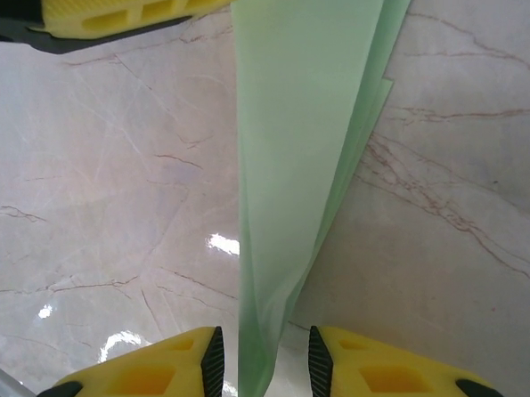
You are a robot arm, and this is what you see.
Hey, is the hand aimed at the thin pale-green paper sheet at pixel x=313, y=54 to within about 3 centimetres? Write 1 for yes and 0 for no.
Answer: 0
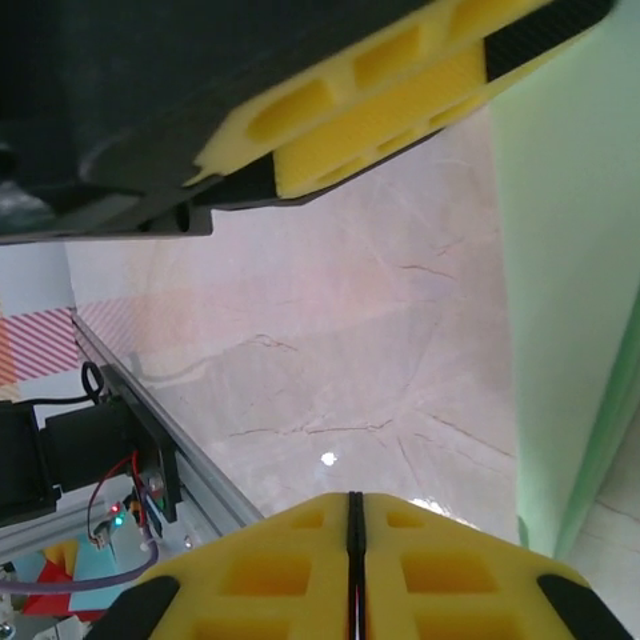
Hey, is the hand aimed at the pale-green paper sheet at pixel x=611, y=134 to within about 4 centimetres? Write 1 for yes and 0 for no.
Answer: 0
